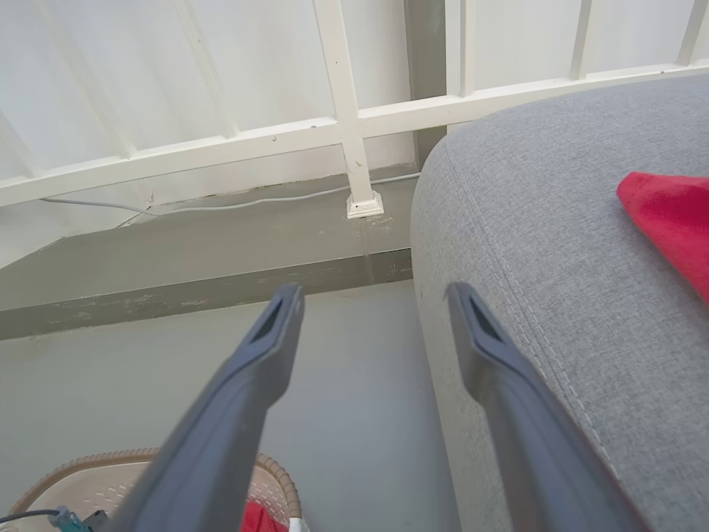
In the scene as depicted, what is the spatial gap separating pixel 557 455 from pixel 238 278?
640mm

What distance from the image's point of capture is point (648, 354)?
0.136 m

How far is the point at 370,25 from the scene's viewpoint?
742 mm

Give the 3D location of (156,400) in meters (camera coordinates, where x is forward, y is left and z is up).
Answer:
(0.565, 0.310, -0.211)

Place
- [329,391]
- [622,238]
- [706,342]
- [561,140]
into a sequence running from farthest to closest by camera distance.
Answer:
[329,391] → [561,140] → [622,238] → [706,342]

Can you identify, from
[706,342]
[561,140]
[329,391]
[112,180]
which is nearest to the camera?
[706,342]

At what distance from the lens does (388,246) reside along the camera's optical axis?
633mm

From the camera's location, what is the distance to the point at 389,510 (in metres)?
0.404

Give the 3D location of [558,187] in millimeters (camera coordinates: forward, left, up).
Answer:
(222, -128, 49)

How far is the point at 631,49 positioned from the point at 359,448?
3.043ft

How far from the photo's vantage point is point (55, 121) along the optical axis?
0.787 meters

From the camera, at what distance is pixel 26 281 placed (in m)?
0.751

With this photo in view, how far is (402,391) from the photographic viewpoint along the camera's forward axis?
50.6 centimetres

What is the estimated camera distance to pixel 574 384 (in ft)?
0.482

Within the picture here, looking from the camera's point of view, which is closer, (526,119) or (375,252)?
(526,119)

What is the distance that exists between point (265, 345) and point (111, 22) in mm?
945

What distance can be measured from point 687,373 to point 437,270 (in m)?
0.172

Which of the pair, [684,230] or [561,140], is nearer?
[684,230]

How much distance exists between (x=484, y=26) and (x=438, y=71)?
12.2cm

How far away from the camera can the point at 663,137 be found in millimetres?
221

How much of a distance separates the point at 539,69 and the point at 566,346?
83.0cm

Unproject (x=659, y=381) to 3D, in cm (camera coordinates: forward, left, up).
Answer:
(12.9, -11.4, -4.3)

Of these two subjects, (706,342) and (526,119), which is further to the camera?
(526,119)
